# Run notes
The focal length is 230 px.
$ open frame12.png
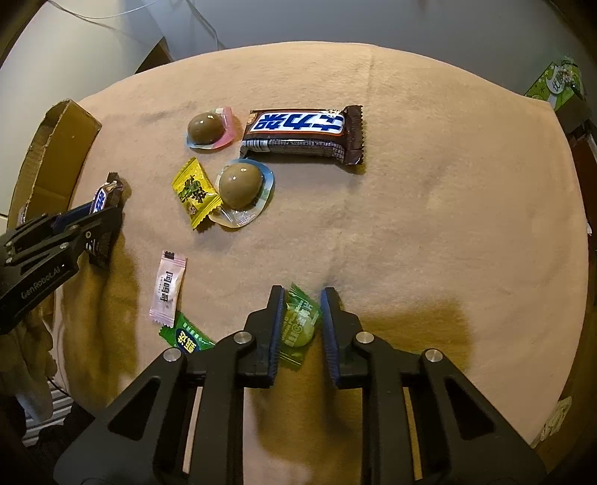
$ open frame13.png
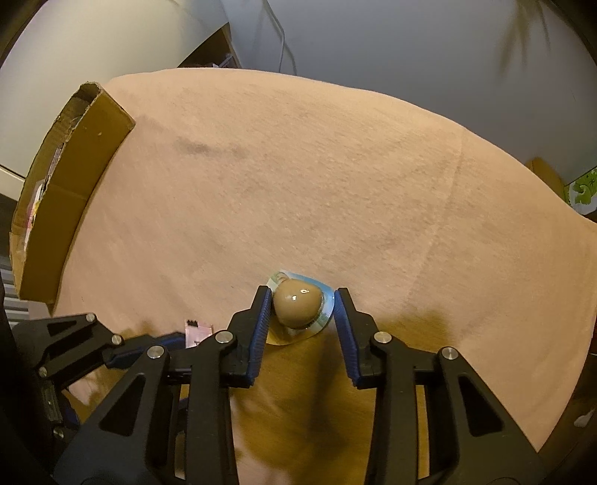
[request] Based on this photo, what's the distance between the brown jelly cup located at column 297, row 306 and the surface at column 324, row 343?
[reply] Somewhere around 3.0 cm.
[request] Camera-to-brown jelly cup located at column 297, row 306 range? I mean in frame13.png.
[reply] The brown jelly cup located at column 297, row 306 sits about 10.8 cm away.
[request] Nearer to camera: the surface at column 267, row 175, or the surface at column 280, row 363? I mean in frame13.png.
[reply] The surface at column 280, row 363 is closest.
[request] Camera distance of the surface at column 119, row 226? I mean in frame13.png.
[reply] Roughly 15.3 cm from the viewpoint.
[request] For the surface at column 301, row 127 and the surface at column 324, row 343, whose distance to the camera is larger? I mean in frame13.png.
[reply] The farther one is the surface at column 301, row 127.
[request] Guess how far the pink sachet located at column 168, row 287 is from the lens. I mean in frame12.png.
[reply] 13.0 cm.
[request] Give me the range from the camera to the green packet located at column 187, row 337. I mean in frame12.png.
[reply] Its depth is about 12.5 cm.
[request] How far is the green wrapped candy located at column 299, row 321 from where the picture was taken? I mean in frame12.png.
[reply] It's about 11.9 cm away.
